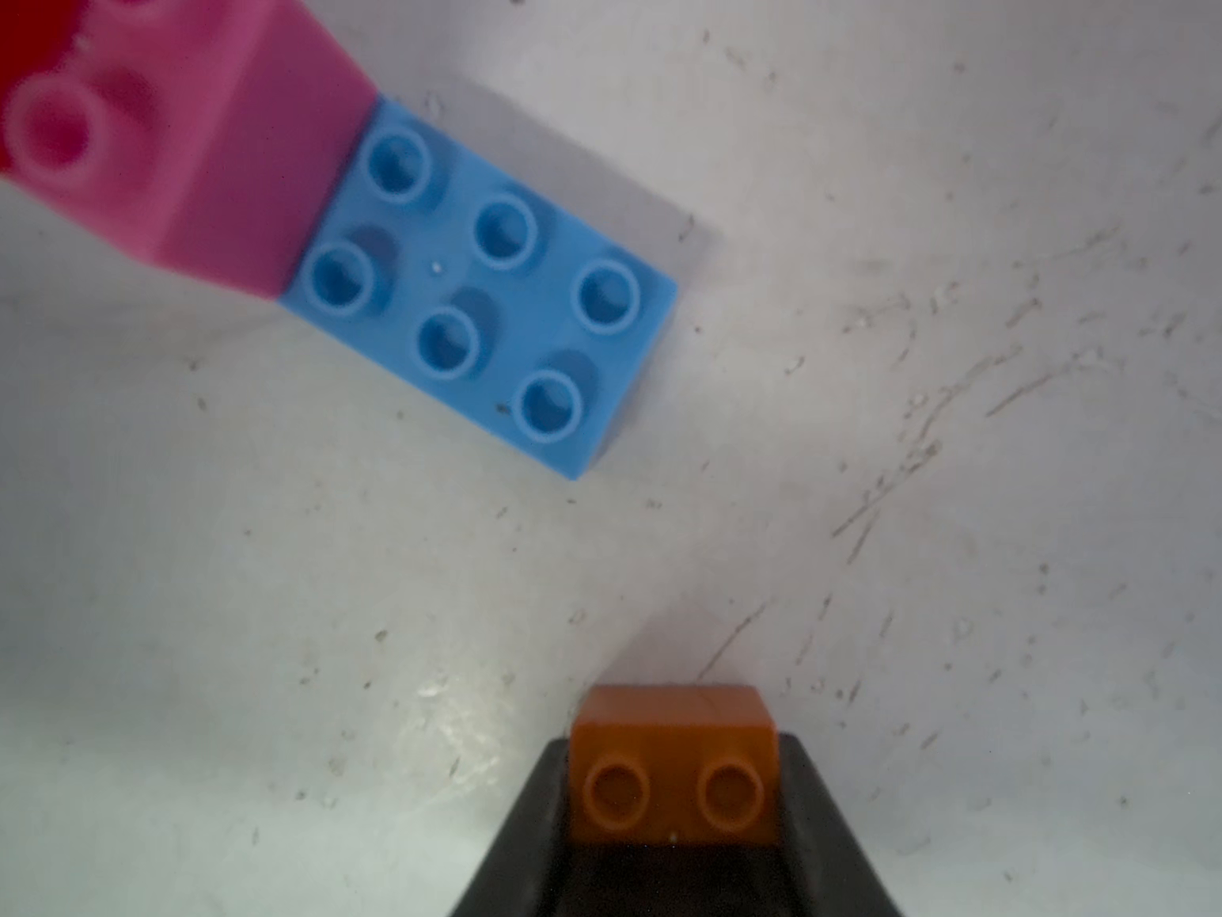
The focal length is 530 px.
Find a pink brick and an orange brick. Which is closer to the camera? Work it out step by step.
Pink brick: pixel (189, 130), depth ≈ 5.4 cm
Orange brick: pixel (674, 750), depth ≈ 7.9 cm
Comparison: 5.4 < 7.9
Closer: pink brick
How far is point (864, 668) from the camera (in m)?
0.102
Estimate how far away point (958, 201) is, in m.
0.097
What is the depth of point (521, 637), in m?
0.099
